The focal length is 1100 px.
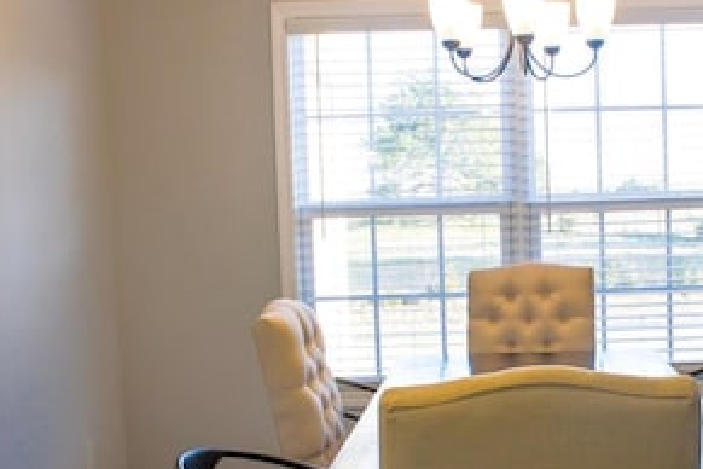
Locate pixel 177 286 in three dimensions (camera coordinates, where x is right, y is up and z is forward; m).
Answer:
(-0.68, -0.21, 4.50)

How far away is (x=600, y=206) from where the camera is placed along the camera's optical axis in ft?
14.0

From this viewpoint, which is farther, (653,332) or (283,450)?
(653,332)

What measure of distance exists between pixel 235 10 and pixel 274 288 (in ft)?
3.57

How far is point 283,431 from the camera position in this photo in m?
2.78

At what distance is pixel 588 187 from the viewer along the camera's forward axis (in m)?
4.29

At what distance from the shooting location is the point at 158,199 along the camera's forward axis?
4498 millimetres

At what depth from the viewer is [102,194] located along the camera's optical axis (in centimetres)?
442

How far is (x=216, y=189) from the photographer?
4.46 meters

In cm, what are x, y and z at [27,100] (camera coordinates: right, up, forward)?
(-105, 43, 383)

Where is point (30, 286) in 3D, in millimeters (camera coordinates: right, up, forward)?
(-1032, -175, 3763)

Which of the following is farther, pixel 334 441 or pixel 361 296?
pixel 361 296

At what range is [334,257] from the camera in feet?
14.5

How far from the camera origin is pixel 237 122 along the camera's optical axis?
4439 mm

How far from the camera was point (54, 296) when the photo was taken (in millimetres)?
3950

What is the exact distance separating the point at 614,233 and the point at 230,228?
1519 mm

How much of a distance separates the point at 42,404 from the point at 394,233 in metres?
1.45

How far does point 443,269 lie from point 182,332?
1067mm

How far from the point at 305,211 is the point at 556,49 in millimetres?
1777

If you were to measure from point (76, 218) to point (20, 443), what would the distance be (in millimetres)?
912
